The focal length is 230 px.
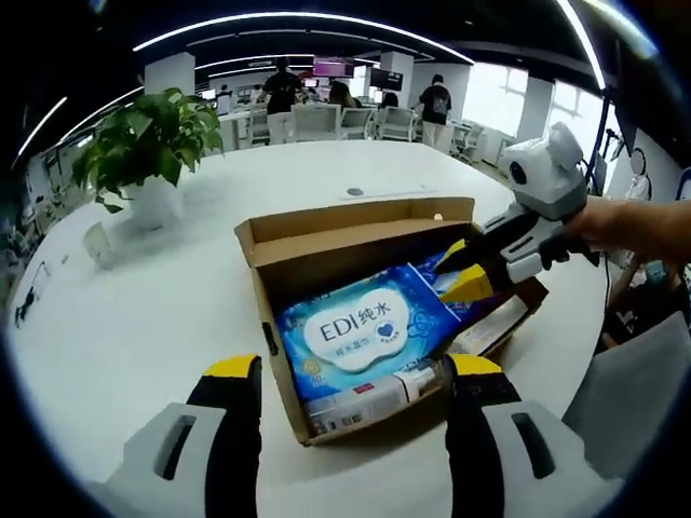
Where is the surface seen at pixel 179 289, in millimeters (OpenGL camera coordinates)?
(-258, -49, -265)

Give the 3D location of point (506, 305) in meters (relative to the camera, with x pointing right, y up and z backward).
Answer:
(0.174, -0.056, -0.212)

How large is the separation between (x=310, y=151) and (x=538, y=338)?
34.94 inches

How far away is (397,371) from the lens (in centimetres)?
18.5

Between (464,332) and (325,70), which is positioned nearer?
(464,332)

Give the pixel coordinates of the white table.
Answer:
(131, 324)

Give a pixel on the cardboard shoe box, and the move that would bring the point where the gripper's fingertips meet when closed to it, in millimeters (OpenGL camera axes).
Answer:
[283,380], offset (-44, -32, -7)

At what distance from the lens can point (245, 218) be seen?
0.414 m

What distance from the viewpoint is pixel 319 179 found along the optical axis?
1.897 ft

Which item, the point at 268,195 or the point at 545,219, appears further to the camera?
the point at 268,195

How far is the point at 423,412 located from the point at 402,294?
133mm

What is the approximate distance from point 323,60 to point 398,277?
3.489 metres

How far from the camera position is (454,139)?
3.854 metres

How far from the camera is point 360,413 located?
143mm

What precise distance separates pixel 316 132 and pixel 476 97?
15.282ft

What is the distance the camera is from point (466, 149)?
399.0 centimetres

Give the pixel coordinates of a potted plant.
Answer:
[146,146]

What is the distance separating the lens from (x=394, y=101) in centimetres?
275.7

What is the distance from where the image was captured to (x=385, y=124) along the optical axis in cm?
285.2

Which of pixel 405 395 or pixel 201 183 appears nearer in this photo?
pixel 405 395
